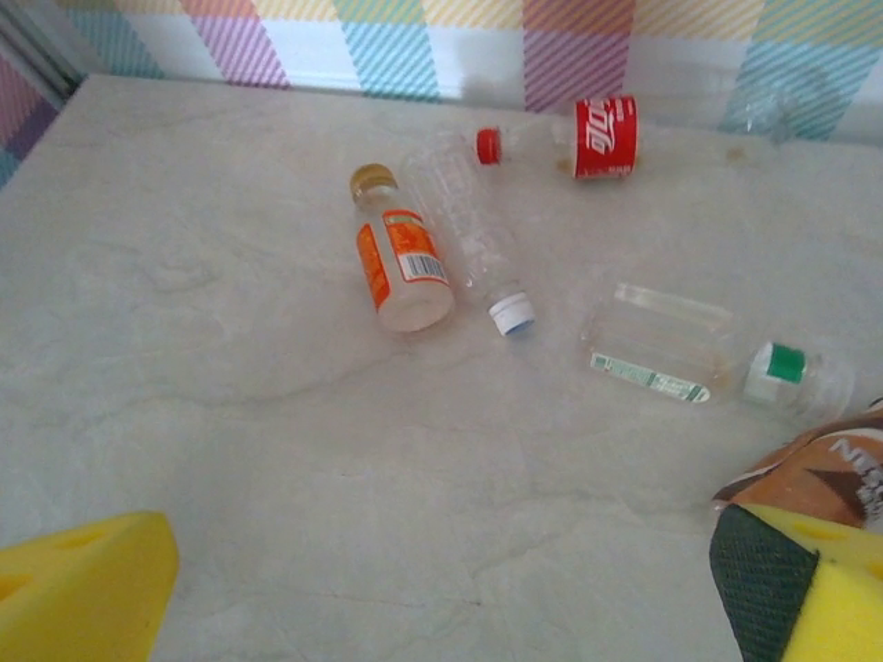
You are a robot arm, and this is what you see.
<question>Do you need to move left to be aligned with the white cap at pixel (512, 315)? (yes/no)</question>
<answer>no</answer>
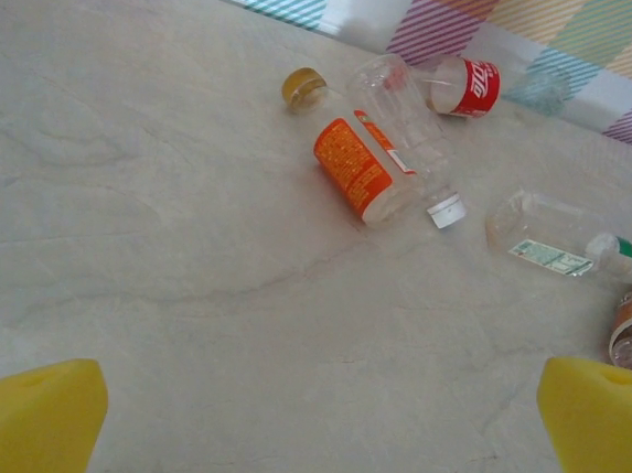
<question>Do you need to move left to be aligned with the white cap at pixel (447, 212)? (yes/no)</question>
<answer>no</answer>
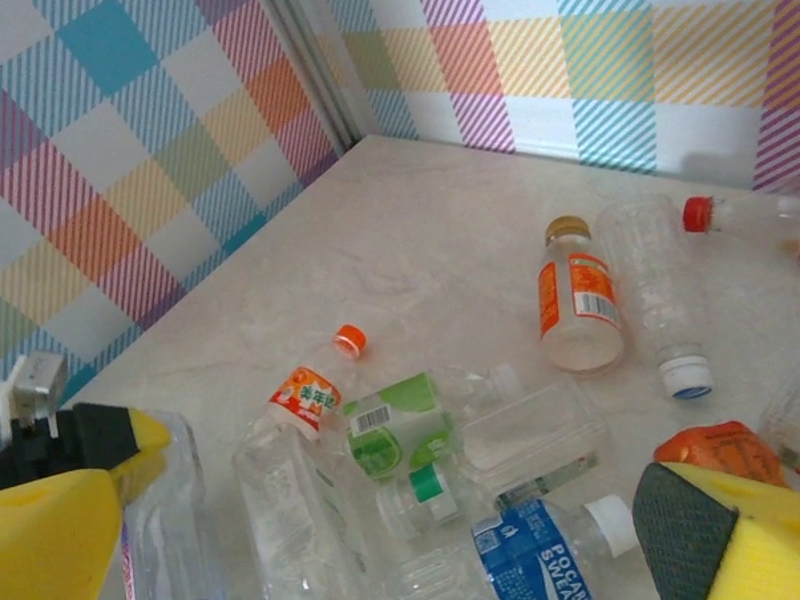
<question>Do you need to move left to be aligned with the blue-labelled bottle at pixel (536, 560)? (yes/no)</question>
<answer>no</answer>
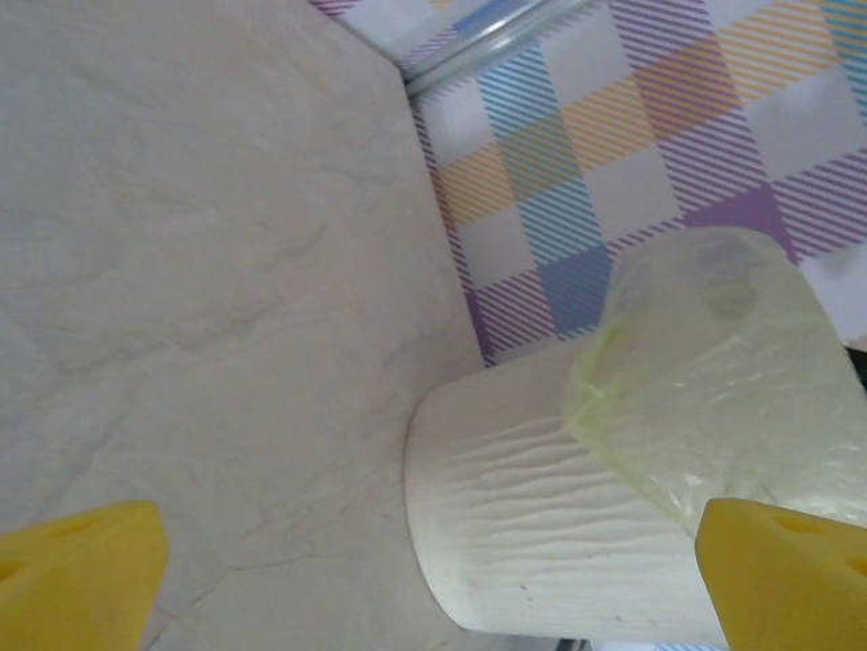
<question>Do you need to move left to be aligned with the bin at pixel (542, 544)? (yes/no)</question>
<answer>no</answer>
